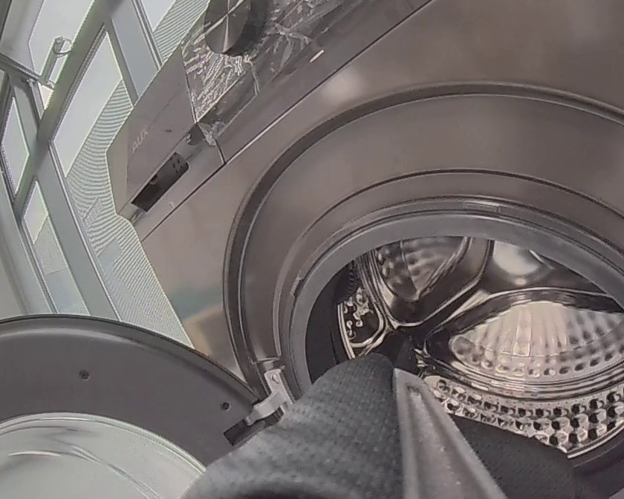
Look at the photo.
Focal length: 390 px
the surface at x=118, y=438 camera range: 0.318 m
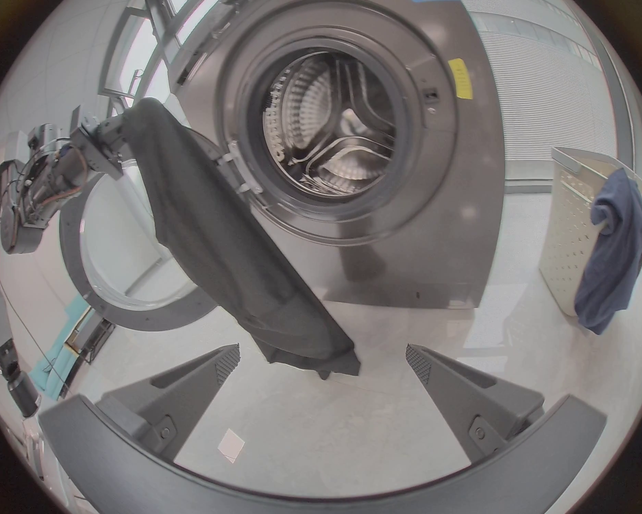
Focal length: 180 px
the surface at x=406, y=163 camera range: 0.238 m
